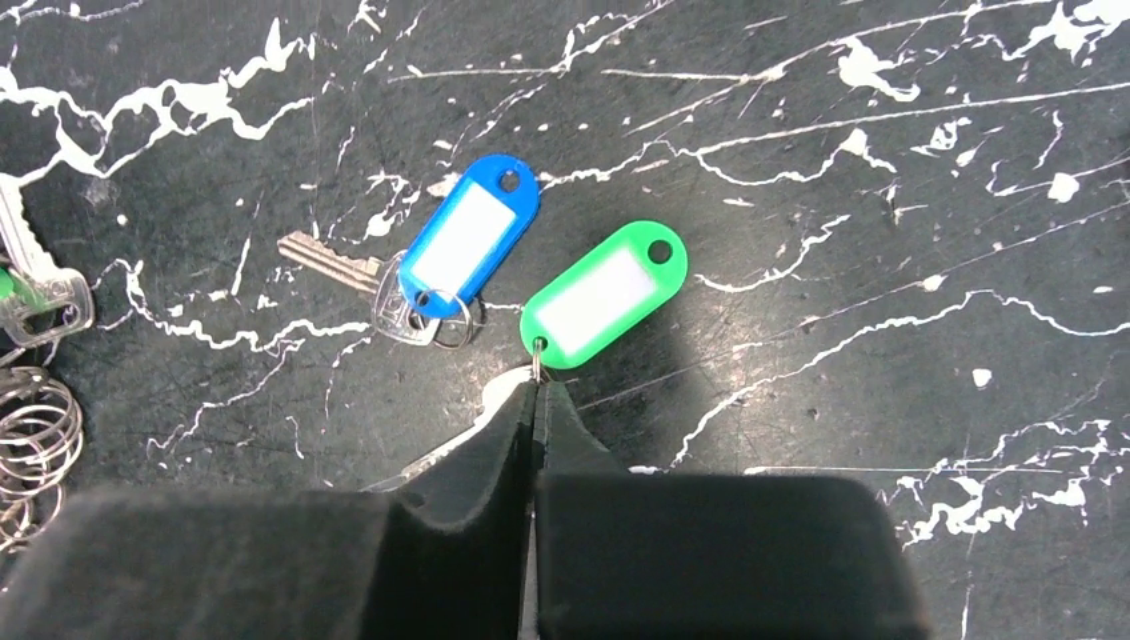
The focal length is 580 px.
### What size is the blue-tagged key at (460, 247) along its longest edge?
4.9 cm

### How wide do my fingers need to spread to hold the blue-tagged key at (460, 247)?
2.2 cm

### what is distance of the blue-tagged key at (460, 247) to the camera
15.3 cm

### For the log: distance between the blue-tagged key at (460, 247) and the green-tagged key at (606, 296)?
4.1 cm

